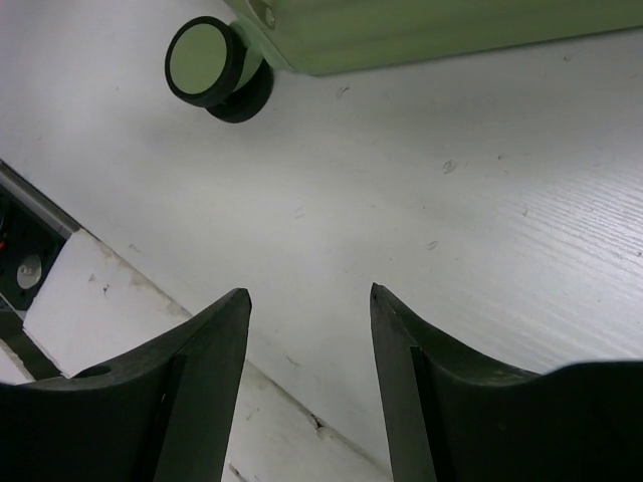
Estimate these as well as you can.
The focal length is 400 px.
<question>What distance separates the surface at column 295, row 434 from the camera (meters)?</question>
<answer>0.222</answer>
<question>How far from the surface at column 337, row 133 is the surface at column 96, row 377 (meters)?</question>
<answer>0.215</answer>
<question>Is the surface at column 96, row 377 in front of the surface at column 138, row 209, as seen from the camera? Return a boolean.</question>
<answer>True</answer>
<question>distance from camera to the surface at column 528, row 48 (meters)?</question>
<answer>0.220</answer>
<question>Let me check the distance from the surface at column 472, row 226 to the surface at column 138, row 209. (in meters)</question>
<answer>0.246</answer>
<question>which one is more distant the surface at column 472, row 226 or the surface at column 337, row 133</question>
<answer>surface at column 337, row 133</answer>
